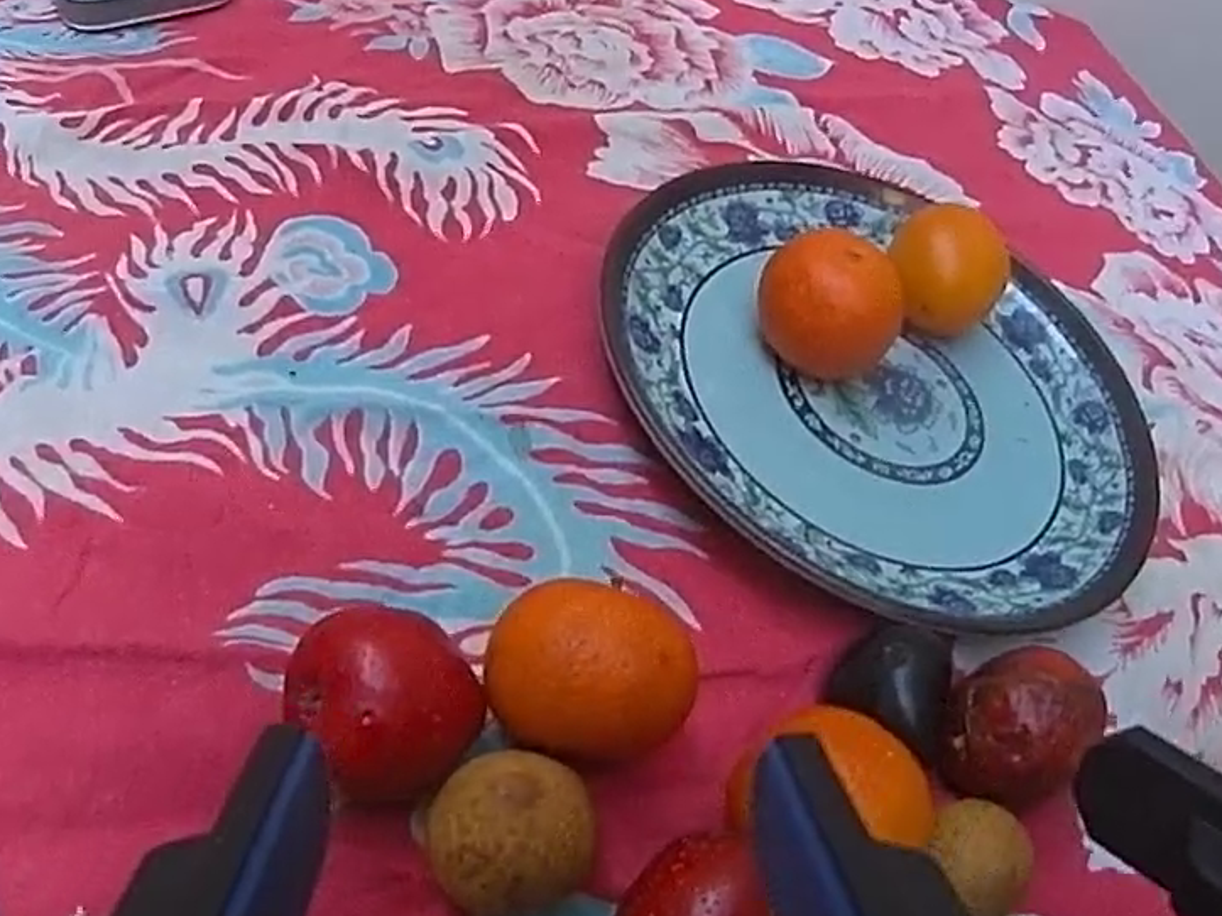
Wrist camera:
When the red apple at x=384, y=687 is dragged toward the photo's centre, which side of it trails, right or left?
left
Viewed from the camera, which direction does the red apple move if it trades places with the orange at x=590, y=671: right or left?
right
